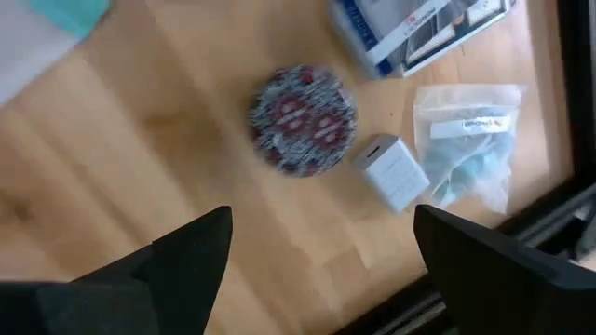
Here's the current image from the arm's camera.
Is the label at (487, 125) on the gripper's right or left side? My answer: right.
Measure the gap from the fingertips to the round patterned disc. 2.8 inches in a straight line.
Would the hand remain short of the label at (487, 125) following a 13 inches forward move along its axis? no
